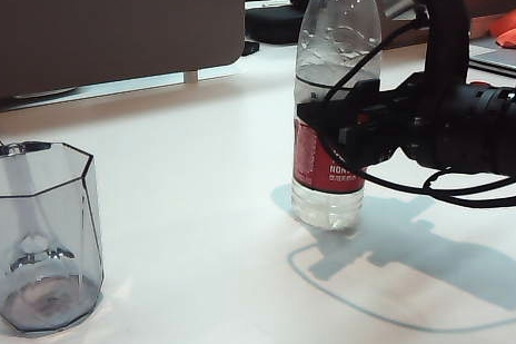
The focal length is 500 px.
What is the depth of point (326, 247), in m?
0.42
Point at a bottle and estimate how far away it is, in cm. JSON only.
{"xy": [339, 31], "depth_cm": 36.0}
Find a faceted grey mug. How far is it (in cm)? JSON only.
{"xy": [23, 198], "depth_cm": 27.1}
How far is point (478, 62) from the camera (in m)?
0.94
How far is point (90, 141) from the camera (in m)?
0.60
